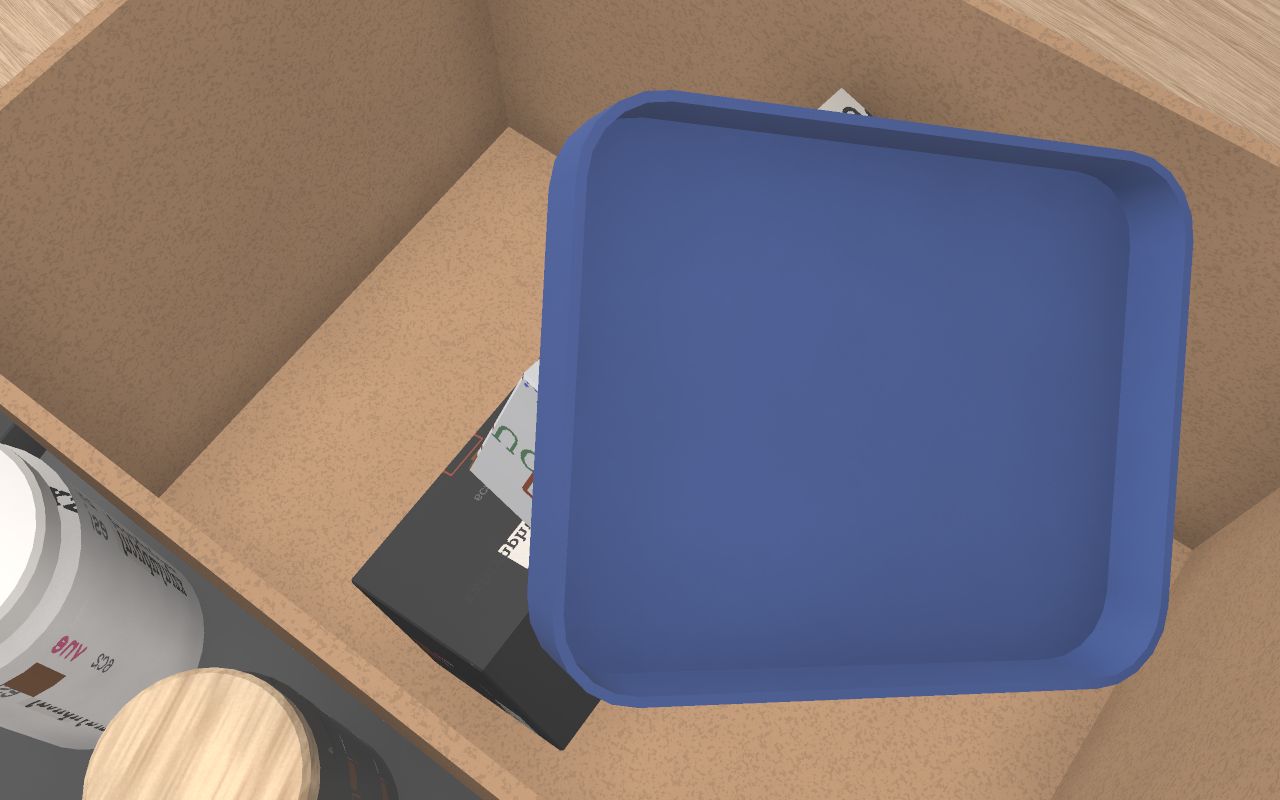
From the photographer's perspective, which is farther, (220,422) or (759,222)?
(220,422)

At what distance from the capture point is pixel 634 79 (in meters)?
0.500

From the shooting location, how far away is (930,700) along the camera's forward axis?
48.9cm

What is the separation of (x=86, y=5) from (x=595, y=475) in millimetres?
1731

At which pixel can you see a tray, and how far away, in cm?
(852, 407), 31.8 cm

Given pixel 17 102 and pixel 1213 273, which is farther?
pixel 1213 273

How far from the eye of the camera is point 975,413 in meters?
0.330

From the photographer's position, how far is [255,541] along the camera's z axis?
517 mm

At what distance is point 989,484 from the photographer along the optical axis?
33.2cm

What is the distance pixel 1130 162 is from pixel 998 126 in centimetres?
7.6

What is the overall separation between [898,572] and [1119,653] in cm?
6.6

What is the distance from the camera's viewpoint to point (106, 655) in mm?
419

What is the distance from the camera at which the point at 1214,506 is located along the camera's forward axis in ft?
1.572

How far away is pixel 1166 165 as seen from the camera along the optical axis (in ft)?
1.175

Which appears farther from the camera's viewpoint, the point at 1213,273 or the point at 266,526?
the point at 266,526

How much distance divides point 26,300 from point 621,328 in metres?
0.216

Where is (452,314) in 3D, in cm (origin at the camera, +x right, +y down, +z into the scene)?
(-8.6, -3.9, 56.1)

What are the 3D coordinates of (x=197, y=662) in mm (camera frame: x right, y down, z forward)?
(-178, 106, 491)
